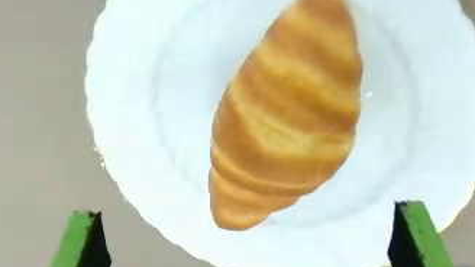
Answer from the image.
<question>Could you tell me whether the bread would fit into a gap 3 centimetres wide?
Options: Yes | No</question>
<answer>No</answer>
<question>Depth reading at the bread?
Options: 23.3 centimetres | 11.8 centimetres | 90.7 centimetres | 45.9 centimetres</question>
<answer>23.3 centimetres</answer>
